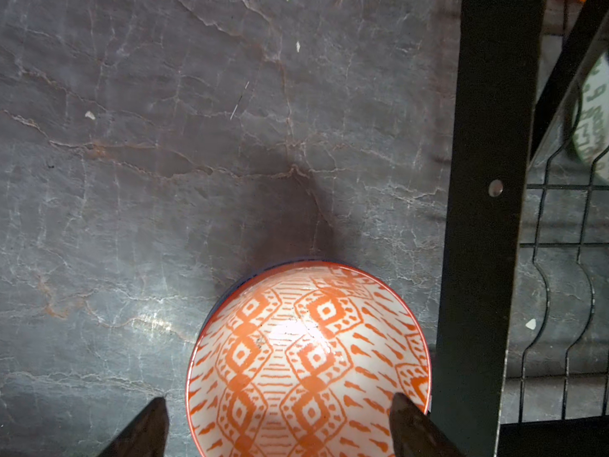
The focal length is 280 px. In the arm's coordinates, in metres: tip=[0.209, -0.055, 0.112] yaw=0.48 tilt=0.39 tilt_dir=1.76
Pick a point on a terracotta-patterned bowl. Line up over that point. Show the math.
Terracotta-patterned bowl: at (308, 382)
Going straight down, the gripper lands at: (261, 327)
Error right in the image ≈ 0.030 m
Error up in the image ≈ -0.035 m
Image right, in the arm's axes = (cos(yaw), sin(yaw)) = (cos(0.48), sin(0.48)) = (0.887, 0.462)
Image up, in the arm's axes = (-sin(yaw), cos(yaw)) = (-0.462, 0.887)
Move = error right × image right + error up × image up = 0.030 × (0.887, 0.462) + (-0.035) × (-0.462, 0.887) = (0.043, -0.017) m
Target = tip + move = (0.209, -0.055) + (0.043, -0.017) = (0.252, -0.072) m
Distance to move = √(0.043² + (-0.017)²) = 0.046 m
Lined up before the move (within 0.02 m)? 0.046 ≥ 0.02, so no
